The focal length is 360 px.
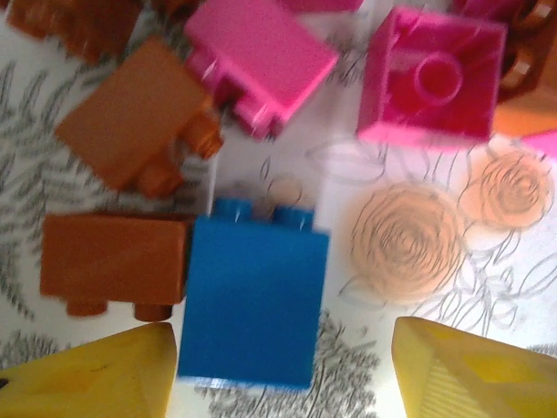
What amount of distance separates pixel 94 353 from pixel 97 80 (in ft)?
0.26

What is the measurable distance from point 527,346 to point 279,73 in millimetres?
123

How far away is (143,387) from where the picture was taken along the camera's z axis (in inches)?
2.93

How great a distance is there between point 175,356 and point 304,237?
0.05 metres

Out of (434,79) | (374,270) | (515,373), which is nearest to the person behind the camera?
(515,373)

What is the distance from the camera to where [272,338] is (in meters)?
0.08

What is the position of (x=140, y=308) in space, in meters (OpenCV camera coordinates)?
(-0.034, 0.025, 0.087)

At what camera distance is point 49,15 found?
0.263 ft

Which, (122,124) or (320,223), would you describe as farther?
(320,223)

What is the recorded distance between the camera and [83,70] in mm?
108

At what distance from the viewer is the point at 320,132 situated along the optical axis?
114 millimetres

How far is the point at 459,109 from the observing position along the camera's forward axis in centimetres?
9.5

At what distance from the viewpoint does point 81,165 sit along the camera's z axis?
108mm

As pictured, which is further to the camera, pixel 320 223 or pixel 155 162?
pixel 320 223

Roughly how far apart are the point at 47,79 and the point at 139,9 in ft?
0.12

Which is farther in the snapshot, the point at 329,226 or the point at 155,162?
the point at 329,226

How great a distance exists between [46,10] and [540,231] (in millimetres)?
157

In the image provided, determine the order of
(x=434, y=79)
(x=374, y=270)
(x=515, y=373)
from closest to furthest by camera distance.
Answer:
(x=515, y=373) → (x=434, y=79) → (x=374, y=270)

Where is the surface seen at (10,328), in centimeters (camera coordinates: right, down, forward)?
(-8.2, 3.7, 10.8)

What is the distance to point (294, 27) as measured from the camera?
0.266 feet

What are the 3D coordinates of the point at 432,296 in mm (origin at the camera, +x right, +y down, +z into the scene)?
(51, 29, 118)

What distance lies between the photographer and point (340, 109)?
0.11 metres

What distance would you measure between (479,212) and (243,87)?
8.8 cm
